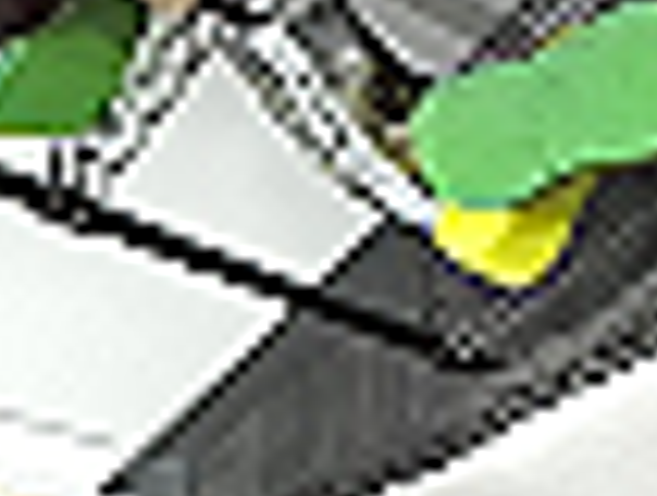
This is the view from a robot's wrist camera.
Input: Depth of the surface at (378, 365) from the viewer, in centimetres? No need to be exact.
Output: About 158 centimetres
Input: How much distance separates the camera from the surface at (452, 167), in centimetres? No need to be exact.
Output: About 87 centimetres
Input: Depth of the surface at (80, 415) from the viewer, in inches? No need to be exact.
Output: About 74 inches
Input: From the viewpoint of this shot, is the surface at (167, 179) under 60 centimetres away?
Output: Nope
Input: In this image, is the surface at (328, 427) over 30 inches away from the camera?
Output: Yep
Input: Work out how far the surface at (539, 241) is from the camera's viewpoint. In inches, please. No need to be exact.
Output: About 37 inches
